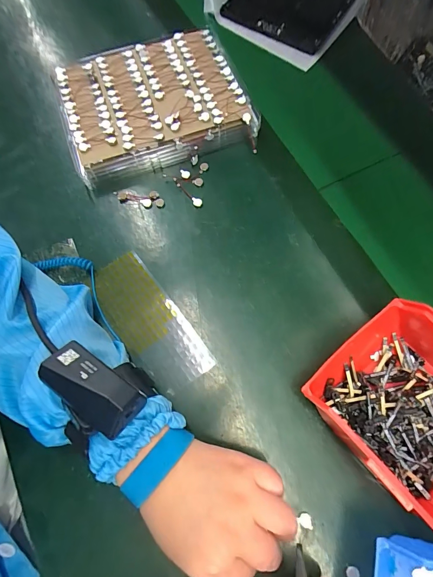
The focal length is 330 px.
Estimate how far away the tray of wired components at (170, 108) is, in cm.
40.3
